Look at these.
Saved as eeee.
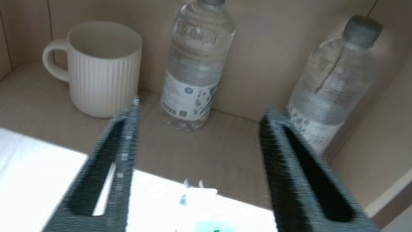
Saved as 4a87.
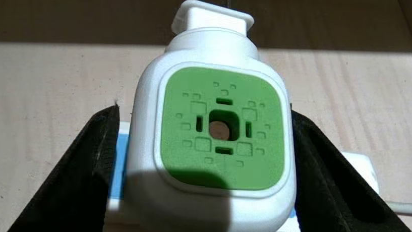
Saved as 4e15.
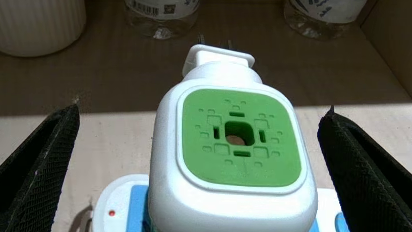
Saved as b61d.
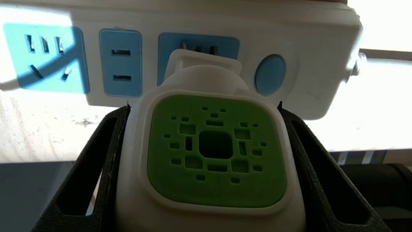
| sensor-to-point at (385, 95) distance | 8 in |
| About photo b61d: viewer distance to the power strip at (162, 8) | 6 in |
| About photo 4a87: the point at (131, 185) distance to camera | 3 in |
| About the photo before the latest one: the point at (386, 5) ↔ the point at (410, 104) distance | 4 in |
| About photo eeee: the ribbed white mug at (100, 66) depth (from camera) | 15 in |
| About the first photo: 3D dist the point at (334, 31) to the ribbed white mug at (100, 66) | 10 in |
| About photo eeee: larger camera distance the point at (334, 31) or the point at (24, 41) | The point at (24, 41) |
